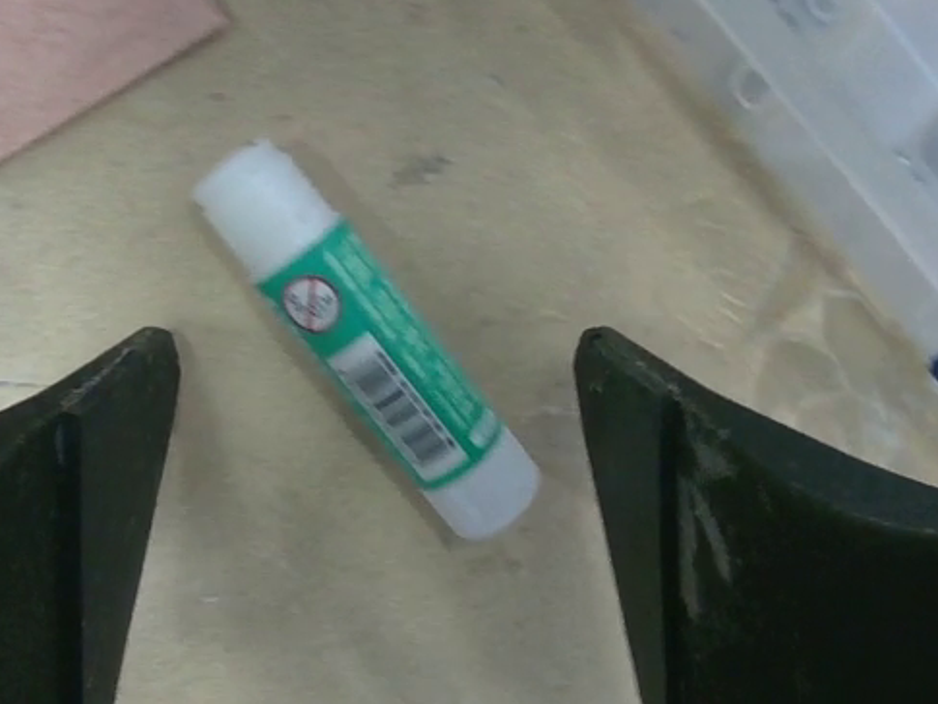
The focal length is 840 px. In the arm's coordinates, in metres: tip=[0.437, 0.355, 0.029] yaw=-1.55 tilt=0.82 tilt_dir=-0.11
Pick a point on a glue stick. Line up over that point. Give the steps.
Glue stick: at (331, 293)
Going straight down, the gripper lands at: (374, 403)
Gap right in the picture ~ -0.009 m
Gap up in the picture ~ 0.020 m
Picture right, in the arm's axes = (cos(yaw), sin(yaw)) = (cos(-1.55), sin(-1.55)) = (0.021, -1.000)
Picture up, in the arm's axes = (-sin(yaw), cos(yaw)) = (1.000, 0.021)
Move = gap right * picture right + gap up * picture up = -0.009 * (0.021, -1.000) + 0.020 * (1.000, 0.021) = (0.020, 0.009) m
Goal = tip + move = (0.437, 0.355) + (0.020, 0.009) = (0.457, 0.364) m
Distance to move = sqrt(0.020**2 + 0.009**2) = 0.022 m
Already lined up (within 0.02 m)? 0.022 >= 0.02, so no
